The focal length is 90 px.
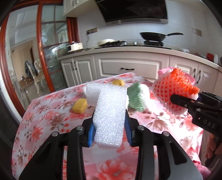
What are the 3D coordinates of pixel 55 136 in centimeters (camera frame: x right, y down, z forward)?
(-5.2, 4.3, 6.0)

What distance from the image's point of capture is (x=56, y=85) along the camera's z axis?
4.635 ft

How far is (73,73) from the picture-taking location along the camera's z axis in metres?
1.193

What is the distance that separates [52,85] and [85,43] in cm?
103.1

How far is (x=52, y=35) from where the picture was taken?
1.049m

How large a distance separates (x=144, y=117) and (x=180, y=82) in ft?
0.600

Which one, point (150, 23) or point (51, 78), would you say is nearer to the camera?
point (150, 23)

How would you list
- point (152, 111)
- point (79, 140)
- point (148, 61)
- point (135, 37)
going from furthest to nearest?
point (135, 37) → point (148, 61) → point (152, 111) → point (79, 140)

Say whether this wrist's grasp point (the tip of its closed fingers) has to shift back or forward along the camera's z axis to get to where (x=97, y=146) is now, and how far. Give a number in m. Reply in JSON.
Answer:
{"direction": "forward", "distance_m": 0.060}

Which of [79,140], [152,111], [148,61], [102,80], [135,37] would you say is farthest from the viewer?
[135,37]

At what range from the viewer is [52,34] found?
3.460 feet

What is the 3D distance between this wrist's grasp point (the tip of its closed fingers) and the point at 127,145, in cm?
12.8

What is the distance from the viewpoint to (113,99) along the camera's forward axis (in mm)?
106

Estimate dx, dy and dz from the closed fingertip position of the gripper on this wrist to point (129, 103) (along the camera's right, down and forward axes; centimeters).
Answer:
(6.9, 0.9, 16.7)

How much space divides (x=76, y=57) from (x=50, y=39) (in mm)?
818

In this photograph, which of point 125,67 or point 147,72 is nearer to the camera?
point 147,72

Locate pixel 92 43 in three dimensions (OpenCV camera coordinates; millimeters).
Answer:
(-335, -884, 1409)

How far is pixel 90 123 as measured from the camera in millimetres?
83

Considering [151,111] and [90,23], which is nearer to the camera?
[151,111]

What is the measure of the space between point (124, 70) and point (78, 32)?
1.450m

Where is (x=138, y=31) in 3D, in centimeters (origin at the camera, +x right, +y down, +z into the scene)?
(39.8, -85.5, 96.2)

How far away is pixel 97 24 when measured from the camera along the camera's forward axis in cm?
115.4

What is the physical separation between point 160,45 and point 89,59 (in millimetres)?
795

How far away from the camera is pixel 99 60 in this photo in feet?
2.842

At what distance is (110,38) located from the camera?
1.210 metres

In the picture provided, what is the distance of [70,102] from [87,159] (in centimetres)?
28.5

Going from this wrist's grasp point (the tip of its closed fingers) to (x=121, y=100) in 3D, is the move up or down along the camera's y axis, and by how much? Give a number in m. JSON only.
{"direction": "up", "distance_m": 0.023}
